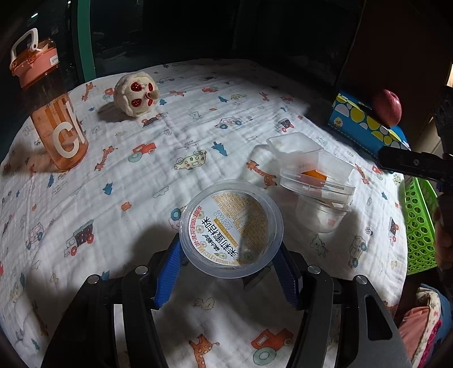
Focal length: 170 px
Q1. Can I get the width of the labelled round lid, in centimeters?
A1. 6.8 cm

Q2. Which is farther away in this picture, the cloth-covered tabletop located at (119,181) or the labelled round lid?
A2. the cloth-covered tabletop

Q3. Estimate the true distance between the cloth-covered tabletop and the labelled round lid located at (231,228). (in centimeters)
A3. 16.5 cm

